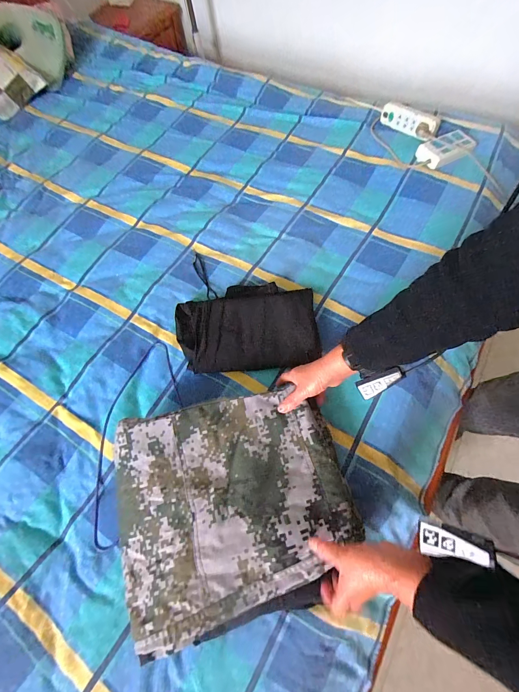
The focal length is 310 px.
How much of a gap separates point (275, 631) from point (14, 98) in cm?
162.9

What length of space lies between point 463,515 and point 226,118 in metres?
1.257

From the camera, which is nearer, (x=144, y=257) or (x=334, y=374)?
(x=334, y=374)

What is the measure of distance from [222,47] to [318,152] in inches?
66.01

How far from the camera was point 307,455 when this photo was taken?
19.55 inches

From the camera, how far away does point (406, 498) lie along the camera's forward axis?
1.772ft

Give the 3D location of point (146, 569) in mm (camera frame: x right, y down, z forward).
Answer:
(-163, 323, 446)

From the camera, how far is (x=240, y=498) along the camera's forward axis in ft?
1.509

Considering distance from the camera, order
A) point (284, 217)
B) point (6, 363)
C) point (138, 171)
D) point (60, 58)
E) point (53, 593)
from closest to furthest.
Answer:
point (53, 593)
point (6, 363)
point (284, 217)
point (138, 171)
point (60, 58)

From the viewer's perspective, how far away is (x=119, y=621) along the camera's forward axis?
1.512 ft

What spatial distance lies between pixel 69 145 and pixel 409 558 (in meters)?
1.357

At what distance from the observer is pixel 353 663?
1.574ft

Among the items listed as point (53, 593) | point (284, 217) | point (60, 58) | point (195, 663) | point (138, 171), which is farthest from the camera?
point (60, 58)

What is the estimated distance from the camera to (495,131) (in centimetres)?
89.2

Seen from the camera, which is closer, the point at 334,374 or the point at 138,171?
the point at 334,374

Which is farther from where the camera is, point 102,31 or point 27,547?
point 102,31

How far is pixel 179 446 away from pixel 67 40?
1.477m

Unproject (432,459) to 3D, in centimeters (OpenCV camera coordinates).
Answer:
(33.5, 22.0, 59.7)

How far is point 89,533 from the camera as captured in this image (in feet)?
1.744

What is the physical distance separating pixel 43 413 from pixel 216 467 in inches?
15.79

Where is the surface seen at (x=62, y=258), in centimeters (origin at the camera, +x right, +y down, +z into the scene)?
(-51.9, -23.0, 81.2)

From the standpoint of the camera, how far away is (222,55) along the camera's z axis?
200.8 cm

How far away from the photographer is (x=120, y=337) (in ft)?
2.290
